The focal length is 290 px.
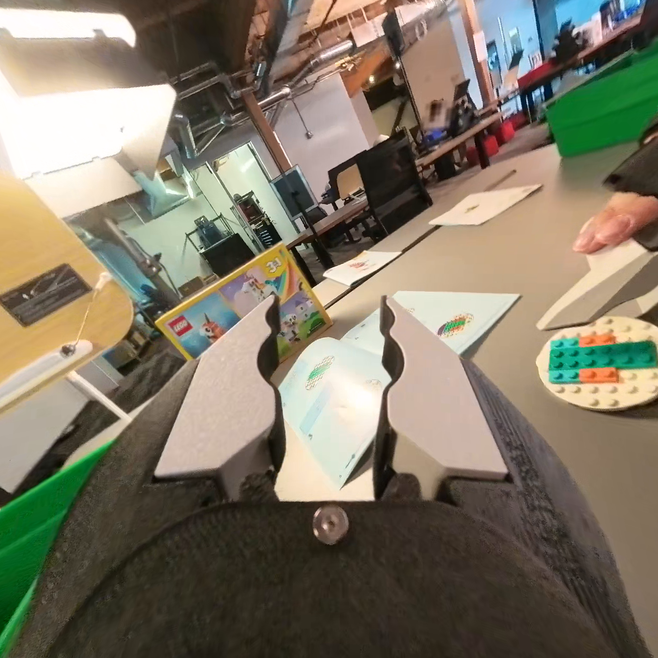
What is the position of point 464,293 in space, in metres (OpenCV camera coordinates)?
(0.158, -0.042, 0.331)

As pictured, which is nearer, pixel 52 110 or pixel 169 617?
pixel 169 617

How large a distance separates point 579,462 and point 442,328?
0.536ft

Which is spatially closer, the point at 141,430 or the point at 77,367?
the point at 141,430

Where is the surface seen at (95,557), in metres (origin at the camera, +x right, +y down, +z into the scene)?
(-0.040, 0.039, 0.050)

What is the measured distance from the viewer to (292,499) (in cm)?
21.8

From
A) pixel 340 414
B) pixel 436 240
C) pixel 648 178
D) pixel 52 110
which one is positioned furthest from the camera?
pixel 436 240

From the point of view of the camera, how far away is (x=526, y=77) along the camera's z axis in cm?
361.8

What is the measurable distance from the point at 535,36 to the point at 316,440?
7715 mm

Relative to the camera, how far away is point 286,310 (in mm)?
413

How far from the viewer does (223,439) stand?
6.9cm

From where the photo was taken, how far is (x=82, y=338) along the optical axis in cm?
32.1

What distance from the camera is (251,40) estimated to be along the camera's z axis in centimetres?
379.7

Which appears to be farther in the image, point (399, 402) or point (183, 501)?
point (399, 402)

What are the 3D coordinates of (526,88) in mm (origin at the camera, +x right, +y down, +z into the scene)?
(2533, -3086, 3615)

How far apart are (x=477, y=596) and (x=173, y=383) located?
3.25 inches

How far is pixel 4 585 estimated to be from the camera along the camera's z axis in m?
0.214

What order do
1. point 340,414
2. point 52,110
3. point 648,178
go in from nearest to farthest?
point 648,178 → point 340,414 → point 52,110

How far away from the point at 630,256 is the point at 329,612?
7.44 inches

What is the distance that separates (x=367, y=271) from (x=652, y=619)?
52.1 centimetres

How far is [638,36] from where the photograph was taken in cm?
284.9

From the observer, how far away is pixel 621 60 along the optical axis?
0.533m

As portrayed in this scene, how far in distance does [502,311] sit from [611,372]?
118 mm
